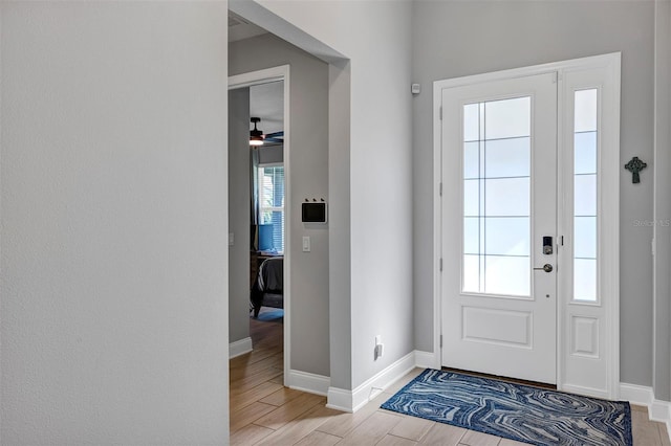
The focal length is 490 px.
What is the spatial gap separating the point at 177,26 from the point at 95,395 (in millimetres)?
1418

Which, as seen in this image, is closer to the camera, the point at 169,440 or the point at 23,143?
the point at 23,143

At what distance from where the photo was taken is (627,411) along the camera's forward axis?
320 cm

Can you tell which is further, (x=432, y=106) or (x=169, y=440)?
(x=432, y=106)

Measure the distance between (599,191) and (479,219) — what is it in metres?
0.87

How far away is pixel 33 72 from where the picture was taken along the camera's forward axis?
4.87 ft

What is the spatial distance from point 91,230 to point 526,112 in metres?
3.24

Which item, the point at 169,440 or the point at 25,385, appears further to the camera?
the point at 169,440

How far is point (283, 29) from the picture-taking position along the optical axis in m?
2.68

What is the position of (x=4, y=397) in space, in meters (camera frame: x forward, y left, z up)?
(1.41, 0.96, -0.50)

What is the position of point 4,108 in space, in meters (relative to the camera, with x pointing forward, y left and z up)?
(1.41, 0.96, 0.33)

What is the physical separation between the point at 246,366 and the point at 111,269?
2764 millimetres

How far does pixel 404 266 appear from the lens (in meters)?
4.04

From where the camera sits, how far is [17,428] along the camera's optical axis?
144 cm

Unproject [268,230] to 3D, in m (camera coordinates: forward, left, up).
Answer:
(9.30, 1.27, -0.15)

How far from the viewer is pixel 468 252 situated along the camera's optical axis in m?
3.99

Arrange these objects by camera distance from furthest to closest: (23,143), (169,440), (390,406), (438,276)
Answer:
(438,276), (390,406), (169,440), (23,143)

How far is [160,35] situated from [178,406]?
1.47 meters

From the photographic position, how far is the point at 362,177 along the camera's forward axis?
133 inches

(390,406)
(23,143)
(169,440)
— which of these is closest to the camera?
(23,143)

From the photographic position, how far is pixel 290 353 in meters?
3.72

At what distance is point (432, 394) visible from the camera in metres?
3.51

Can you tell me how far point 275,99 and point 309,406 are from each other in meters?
4.28
